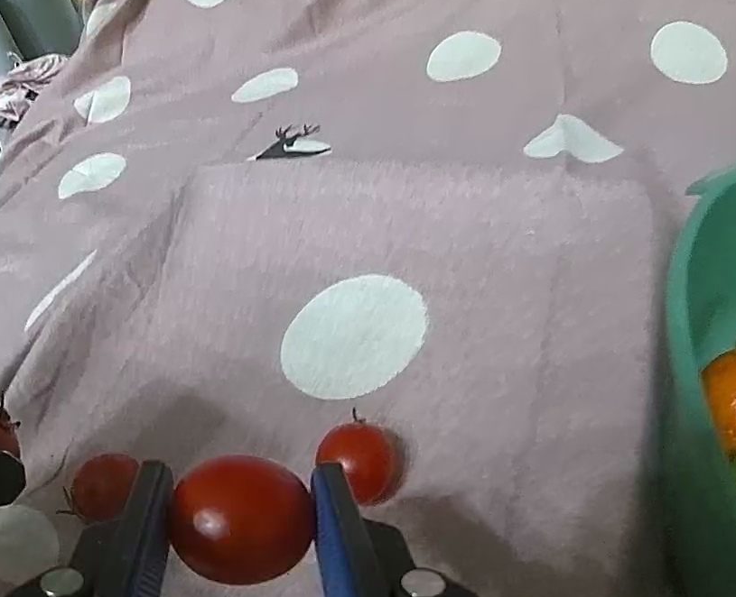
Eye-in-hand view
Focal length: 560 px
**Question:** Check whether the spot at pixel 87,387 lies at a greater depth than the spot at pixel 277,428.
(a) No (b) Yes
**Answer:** b

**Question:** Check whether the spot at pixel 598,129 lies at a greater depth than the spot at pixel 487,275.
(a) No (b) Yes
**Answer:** b

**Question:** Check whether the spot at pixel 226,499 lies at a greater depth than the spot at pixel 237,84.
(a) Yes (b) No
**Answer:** b

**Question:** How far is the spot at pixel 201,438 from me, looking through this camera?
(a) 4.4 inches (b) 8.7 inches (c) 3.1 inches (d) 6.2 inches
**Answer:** b

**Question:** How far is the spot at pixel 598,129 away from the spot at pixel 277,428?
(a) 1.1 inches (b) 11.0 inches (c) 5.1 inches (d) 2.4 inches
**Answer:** b

